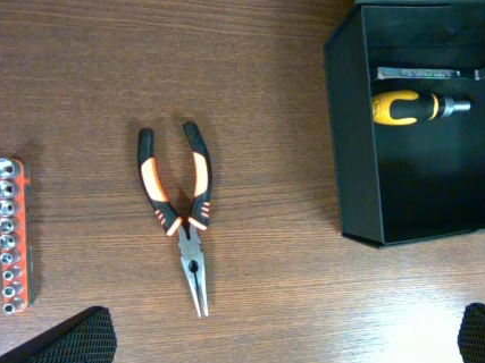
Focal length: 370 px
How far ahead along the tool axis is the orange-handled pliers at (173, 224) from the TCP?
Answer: 7.4 in from the fingertips.
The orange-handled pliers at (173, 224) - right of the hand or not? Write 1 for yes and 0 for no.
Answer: 0
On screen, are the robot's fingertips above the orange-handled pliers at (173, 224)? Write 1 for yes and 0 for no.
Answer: 0.
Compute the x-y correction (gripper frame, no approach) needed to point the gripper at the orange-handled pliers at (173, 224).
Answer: You'd move 3.7 in to the left and 3.2 in down.
